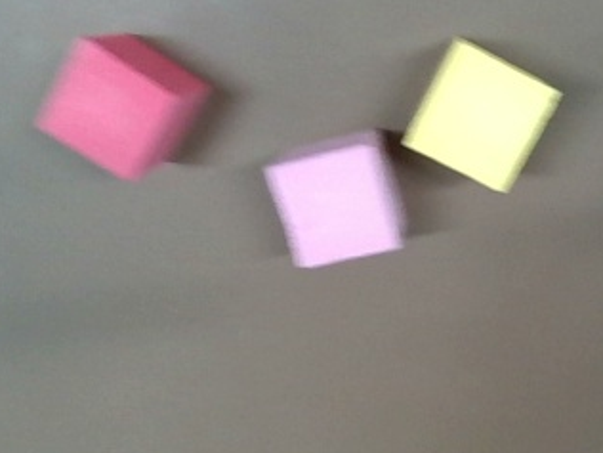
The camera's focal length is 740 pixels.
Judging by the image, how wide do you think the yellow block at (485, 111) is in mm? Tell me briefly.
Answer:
Just about 65 mm.
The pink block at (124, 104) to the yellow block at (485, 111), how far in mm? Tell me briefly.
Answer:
Close to 201 mm.
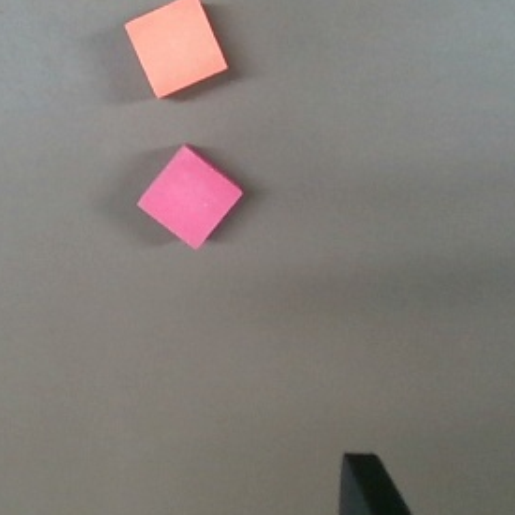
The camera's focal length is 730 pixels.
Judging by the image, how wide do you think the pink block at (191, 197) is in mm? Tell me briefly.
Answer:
Just about 60 mm.
